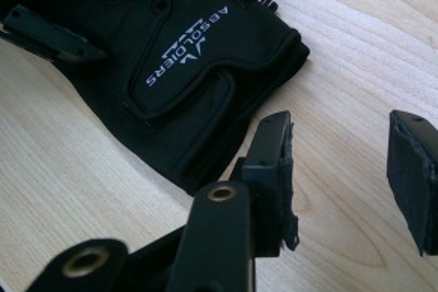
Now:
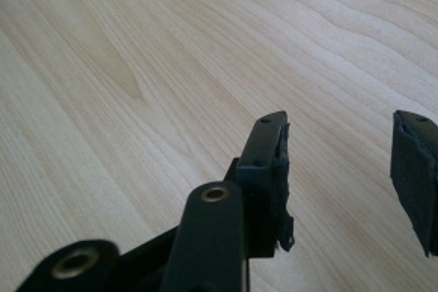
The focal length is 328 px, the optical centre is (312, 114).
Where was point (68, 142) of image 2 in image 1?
[38, 91]
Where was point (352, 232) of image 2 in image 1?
[322, 135]
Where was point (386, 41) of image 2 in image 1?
out of view
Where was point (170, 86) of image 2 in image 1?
hidden
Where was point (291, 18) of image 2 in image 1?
out of view
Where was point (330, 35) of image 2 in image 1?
out of view
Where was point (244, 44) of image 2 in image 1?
out of view
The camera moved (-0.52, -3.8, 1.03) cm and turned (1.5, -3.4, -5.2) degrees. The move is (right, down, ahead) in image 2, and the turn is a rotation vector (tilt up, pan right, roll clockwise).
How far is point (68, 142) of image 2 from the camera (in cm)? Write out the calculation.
In image 1: (38, 91)
Lens distortion: small
With the camera's turn undone = (38, 91) rotated by (-1.5, 3.4, 5.2) degrees = (73, 78)
Parallax in y = 78 - 142 = -64 px
Pixels from centre = 78 - 114 = -36 px
Depth = (focal length * move down - pixels from centre * move ahead) / parallax = (328 * (-3.8) - (-36) * 1.03) / (-64) = (-1246.4 - (-37.08)) / (-64) = -1209.32 / (-64) = 18.9 cm
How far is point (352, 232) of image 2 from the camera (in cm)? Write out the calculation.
In image 1: (322, 135)
Lens distortion: small
With the camera's turn undone = (322, 135) rotated by (-1.5, 3.4, 5.2) degrees = (339, 145)
Parallax in y = 145 - 232 = -87 px
Pixels from centre = 145 - 114 = 31 px
Depth = (focal length * move down - pixels from centre * move ahead) / parallax = (328 * (-3.8) - 31 * 1.03) / (-87) = (-1246.4 - 31.93) / (-87) = -1278.33 / (-87) = 14.7 cm
